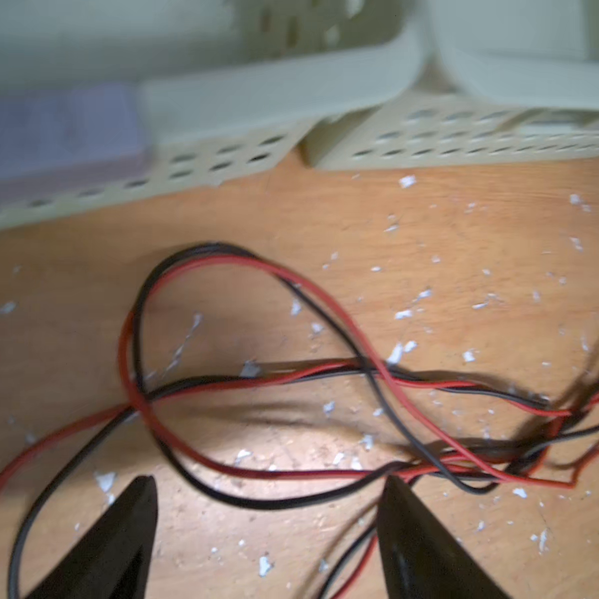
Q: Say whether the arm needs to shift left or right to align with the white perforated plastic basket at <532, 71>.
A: Confirmed: right.
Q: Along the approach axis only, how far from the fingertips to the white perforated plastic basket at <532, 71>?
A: Roughly 3.0 cm ahead of the tips.
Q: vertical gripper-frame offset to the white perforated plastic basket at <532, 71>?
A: Should be 9.8 cm up.
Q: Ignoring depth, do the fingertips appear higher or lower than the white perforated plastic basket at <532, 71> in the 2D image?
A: The fingertips are lower in the 2D image.
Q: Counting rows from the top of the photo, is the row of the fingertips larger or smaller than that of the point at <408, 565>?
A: The row number is smaller for the fingertips.
